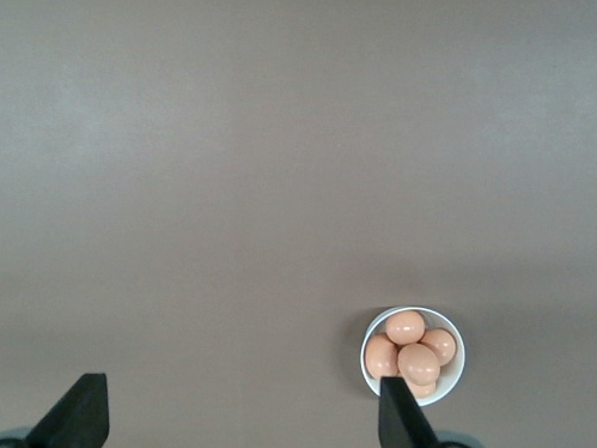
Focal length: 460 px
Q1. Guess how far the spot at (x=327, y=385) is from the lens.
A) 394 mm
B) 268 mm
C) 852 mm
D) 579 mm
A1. D)

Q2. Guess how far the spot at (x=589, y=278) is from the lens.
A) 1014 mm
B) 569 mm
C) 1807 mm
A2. B)

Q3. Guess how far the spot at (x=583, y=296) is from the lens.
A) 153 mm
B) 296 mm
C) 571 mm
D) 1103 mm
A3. C)

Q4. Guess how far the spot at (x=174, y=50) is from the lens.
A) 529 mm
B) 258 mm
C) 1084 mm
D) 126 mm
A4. A)

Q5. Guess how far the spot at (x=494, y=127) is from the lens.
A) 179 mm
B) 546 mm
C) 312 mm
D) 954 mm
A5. B)

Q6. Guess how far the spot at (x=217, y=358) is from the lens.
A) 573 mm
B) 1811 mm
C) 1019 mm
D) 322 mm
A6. A)

